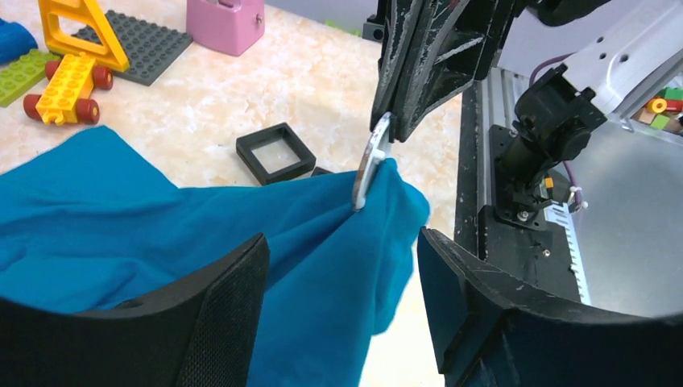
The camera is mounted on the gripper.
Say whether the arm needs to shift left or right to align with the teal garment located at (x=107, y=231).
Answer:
From what I can see, left.
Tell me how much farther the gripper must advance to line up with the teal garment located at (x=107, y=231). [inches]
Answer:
The teal garment located at (x=107, y=231): 3.4 in.
